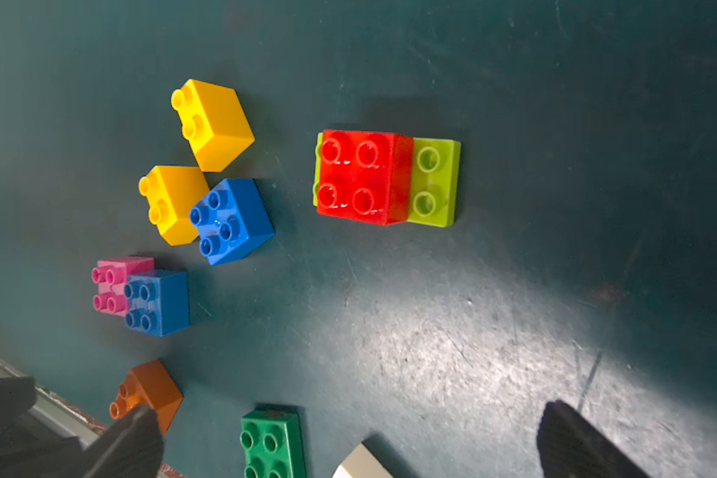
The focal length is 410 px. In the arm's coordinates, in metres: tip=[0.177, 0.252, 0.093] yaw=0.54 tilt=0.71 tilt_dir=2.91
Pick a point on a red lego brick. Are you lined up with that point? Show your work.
Red lego brick: pixel (365, 161)
Spot straight below the gripper: (450, 335)
Error right in the picture ~ -0.026 m
Error up in the picture ~ 0.066 m
Picture right, in the arm's axes = (cos(yaw), sin(yaw)) = (cos(0.54), sin(0.54)) = (0.858, 0.514)
Picture up, in the arm's axes = (-sin(yaw), cos(yaw)) = (-0.514, 0.858)
Move = error right * picture right + error up * picture up = -0.026 * (0.858, 0.514) + 0.066 * (-0.514, 0.858) = (-0.056, 0.043) m
New position = tip + move = (0.177, 0.252) + (-0.056, 0.043) = (0.121, 0.295) m
Distance to move = sqrt((-0.056)**2 + 0.043**2) = 0.071 m
Lined up (within 0.02 m)? 0.071 >= 0.02, so no
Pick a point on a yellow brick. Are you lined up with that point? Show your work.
Yellow brick: pixel (216, 127)
Spot straight below the gripper: (450, 335)
Error right in the picture ~ -0.110 m
Error up in the picture ~ 0.086 m
Picture right, in the arm's axes = (cos(yaw), sin(yaw)) = (cos(0.54), sin(0.54)) = (0.858, 0.514)
Picture up, in the arm's axes = (-sin(yaw), cos(yaw)) = (-0.514, 0.858)
Move = error right * picture right + error up * picture up = -0.110 * (0.858, 0.514) + 0.086 * (-0.514, 0.858) = (-0.139, 0.017) m
New position = tip + move = (0.177, 0.252) + (-0.139, 0.017) = (0.038, 0.269) m
Distance to move = sqrt((-0.139)**2 + 0.017**2) = 0.140 m
Lined up (within 0.02 m)? 0.140 >= 0.02, so no
